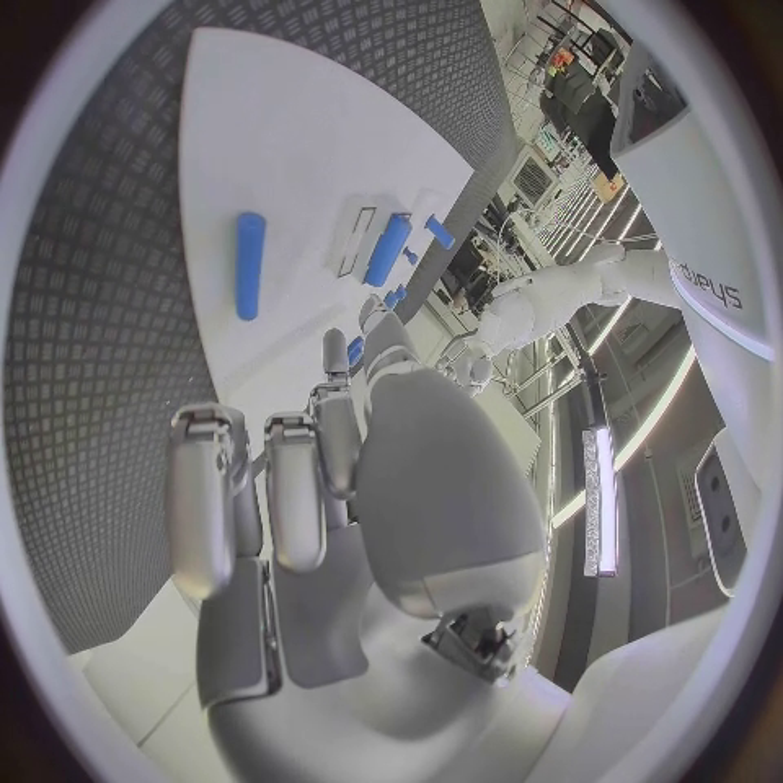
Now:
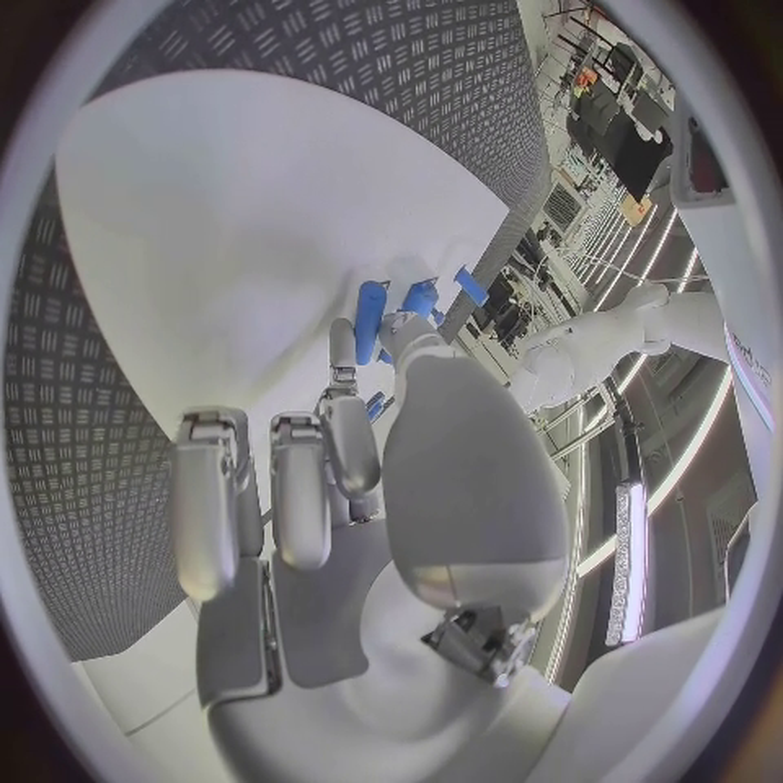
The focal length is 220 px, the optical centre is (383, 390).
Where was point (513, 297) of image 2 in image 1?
[482, 265]
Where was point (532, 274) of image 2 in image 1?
[498, 237]
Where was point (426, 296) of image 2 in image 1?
[402, 224]
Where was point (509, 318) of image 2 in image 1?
[479, 286]
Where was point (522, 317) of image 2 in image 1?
[491, 284]
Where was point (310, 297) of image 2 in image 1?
[317, 211]
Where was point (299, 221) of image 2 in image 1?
[319, 150]
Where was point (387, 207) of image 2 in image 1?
[374, 152]
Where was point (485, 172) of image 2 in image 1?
[449, 134]
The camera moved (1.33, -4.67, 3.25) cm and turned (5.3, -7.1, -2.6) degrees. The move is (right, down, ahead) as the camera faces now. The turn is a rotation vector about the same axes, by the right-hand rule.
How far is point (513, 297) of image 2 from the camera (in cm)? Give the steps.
Same point in image 1: (482, 265)
Lens distortion: too large to triangulate
Depth ≈ 160.7 cm
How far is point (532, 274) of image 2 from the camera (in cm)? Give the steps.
Same point in image 1: (498, 237)
Lens distortion: too large to triangulate
Depth ≈ 63.7 cm
